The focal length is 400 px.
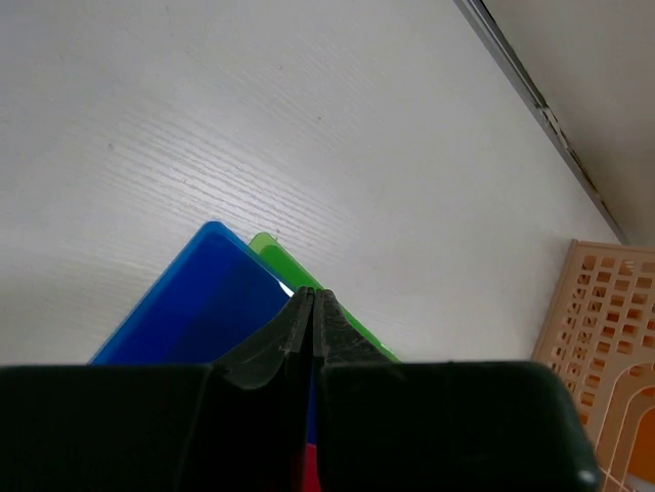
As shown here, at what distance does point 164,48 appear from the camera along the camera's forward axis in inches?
7.50

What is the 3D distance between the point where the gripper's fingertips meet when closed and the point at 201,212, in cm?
9.6

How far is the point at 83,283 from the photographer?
0.181 m

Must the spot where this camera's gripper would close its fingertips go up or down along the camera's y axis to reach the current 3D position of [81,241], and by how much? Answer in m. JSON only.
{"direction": "up", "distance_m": 0.021}

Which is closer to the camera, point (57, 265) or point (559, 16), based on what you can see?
point (57, 265)

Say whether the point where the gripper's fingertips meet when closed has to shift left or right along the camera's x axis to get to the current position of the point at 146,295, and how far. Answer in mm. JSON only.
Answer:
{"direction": "left", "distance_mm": 85}

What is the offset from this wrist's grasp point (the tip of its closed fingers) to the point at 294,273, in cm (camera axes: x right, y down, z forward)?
(-1.7, -0.3, 10.3)

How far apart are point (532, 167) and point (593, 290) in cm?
17.9

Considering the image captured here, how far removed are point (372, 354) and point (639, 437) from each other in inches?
26.01

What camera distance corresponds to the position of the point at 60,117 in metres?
0.168

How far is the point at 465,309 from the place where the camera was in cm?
38.5

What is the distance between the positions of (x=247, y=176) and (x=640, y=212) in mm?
683

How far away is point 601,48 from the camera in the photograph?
37.0 cm

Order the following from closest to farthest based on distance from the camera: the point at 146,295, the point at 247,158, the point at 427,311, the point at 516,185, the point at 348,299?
the point at 146,295
the point at 247,158
the point at 348,299
the point at 427,311
the point at 516,185

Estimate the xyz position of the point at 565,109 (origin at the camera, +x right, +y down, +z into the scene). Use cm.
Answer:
(27.7, -16.8, 46.7)

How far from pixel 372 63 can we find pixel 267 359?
0.250 meters

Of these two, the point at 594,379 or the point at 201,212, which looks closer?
the point at 201,212

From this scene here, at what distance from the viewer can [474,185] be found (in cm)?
37.0

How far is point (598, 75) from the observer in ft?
1.321

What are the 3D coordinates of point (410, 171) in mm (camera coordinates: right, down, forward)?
(63, -62, 312)

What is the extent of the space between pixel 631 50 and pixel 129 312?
46.1 cm

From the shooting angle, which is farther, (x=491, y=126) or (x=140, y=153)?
(x=491, y=126)

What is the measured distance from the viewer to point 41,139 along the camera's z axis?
0.165 m

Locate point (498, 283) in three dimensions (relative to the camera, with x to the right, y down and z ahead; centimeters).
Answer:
(17.7, 3.3, 41.9)

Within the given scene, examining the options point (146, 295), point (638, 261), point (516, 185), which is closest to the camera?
point (146, 295)

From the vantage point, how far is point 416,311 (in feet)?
1.103

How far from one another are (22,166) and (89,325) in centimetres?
7.4
